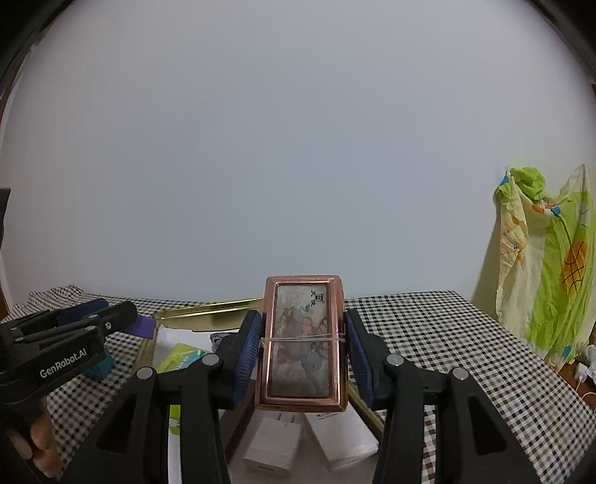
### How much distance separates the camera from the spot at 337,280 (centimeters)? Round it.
12 cm

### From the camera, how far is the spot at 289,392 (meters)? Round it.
0.09 m

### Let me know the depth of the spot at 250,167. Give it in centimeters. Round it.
35 cm

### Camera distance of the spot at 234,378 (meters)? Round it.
0.07 m

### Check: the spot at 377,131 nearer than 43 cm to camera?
yes

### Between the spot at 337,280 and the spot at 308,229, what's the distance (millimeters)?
267 mm

